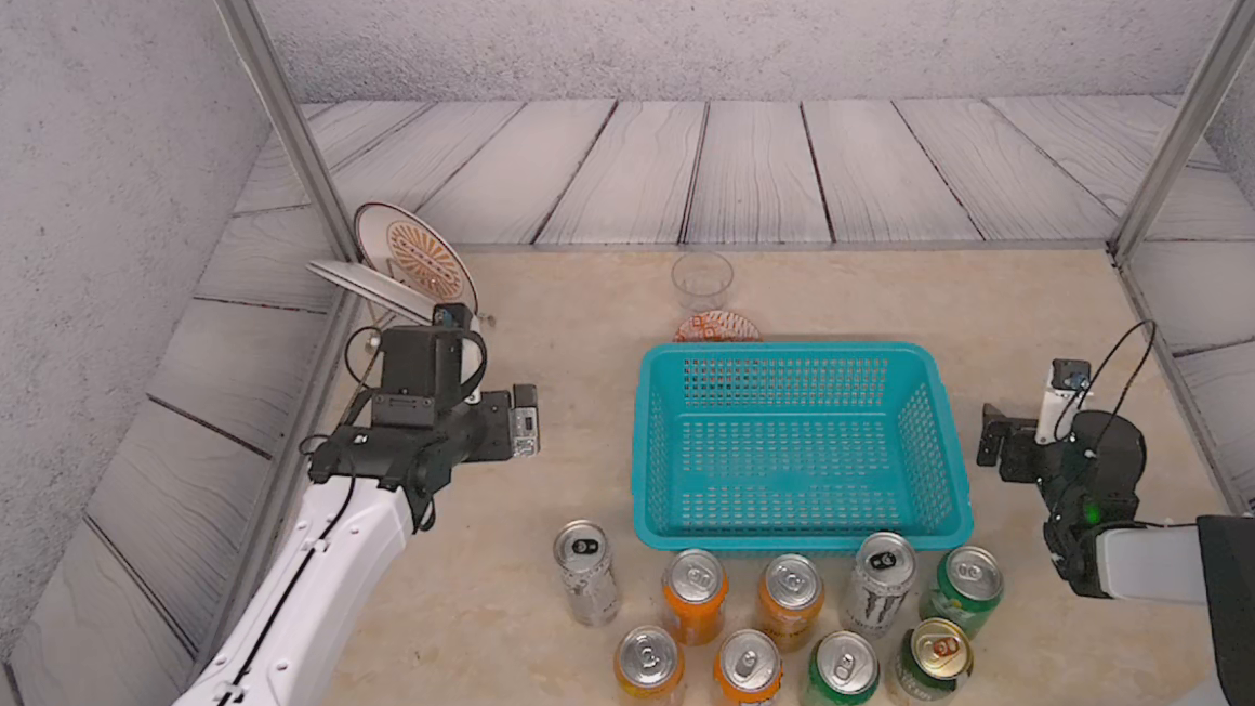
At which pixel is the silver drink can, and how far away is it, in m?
(585, 557), 0.780 m
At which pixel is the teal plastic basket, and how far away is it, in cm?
(756, 448), 102.0 cm
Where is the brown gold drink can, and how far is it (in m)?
(934, 657), 0.745 m
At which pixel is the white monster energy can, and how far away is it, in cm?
(880, 587), 75.9 cm
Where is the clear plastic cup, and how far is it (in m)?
(701, 280), 1.159 m
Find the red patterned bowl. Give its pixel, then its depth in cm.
(703, 326), 108.8 cm
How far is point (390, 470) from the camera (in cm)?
55.8
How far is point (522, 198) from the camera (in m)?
1.209
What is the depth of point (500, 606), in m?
0.884
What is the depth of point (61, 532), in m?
0.702
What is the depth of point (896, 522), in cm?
95.4
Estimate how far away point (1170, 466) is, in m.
1.016
